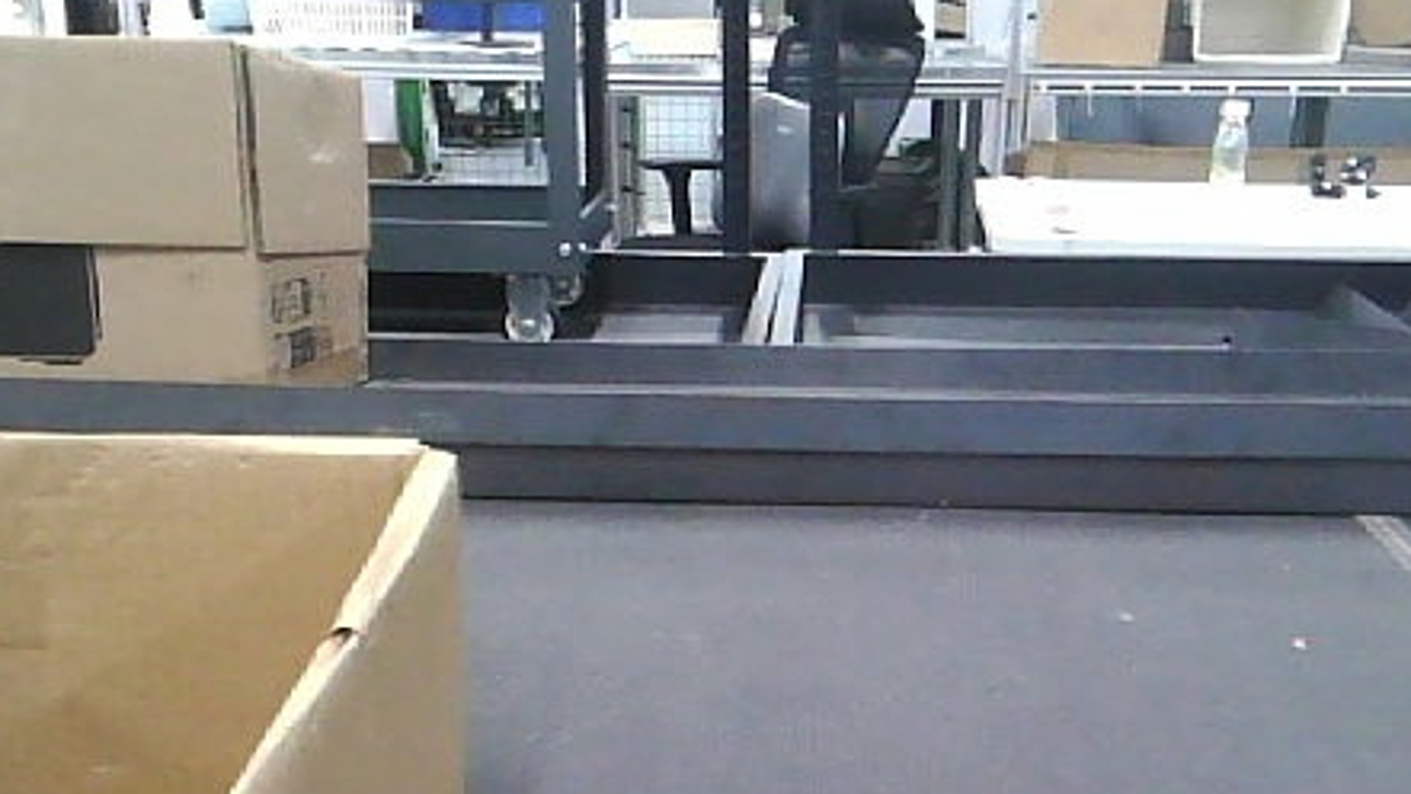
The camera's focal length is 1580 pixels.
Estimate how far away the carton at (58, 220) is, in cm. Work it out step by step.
Physical span ~ 21.4 cm
Edges: (56, 373), (62, 40)
Span in pixels = sqrt((62 - 56)**2 + (373 - 40)**2) = 333 px
Distance = focal length * physical span / span in pixels = 1580 * 21.4 / 333 = 101.5 cm
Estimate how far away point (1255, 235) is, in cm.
215.7
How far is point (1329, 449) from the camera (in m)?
1.017
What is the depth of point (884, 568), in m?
0.940
